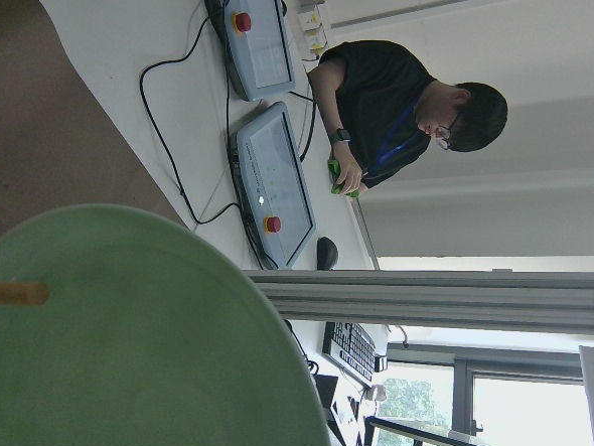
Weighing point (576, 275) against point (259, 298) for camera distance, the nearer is point (259, 298).
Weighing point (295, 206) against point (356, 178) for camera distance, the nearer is point (295, 206).
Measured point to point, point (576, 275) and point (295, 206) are sixty-three centimetres apart.
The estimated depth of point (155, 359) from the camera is eighteen centimetres.
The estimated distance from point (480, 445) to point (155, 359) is ninety-nine centimetres.
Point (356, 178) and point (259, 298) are one hundred fifteen centimetres apart.
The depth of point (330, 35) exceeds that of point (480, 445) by one hundred forty-three centimetres.
